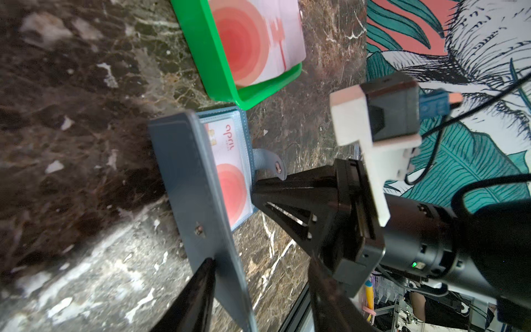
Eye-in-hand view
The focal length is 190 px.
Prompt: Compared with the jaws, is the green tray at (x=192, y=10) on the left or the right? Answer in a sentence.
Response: I'm going with left.

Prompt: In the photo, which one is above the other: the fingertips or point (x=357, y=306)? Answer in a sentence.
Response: The fingertips appear above point (x=357, y=306) in the photo.

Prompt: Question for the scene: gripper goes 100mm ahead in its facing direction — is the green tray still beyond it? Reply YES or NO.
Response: NO

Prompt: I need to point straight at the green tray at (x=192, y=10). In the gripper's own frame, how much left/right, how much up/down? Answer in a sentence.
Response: You'd move 39mm left and 112mm up.

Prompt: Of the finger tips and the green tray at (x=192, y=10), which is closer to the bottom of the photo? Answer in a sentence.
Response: The finger tips are closer to the bottom edge than the green tray at (x=192, y=10).

